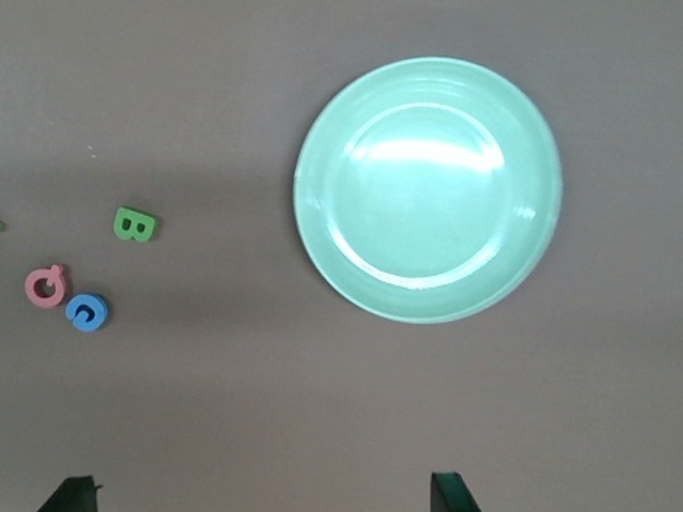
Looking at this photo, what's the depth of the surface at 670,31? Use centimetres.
44.2 cm
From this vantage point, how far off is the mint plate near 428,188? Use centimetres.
44.8 cm
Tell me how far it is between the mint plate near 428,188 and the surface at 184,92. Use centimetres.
20.2 cm
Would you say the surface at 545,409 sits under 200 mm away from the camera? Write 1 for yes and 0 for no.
0
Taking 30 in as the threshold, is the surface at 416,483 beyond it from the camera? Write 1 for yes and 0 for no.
0
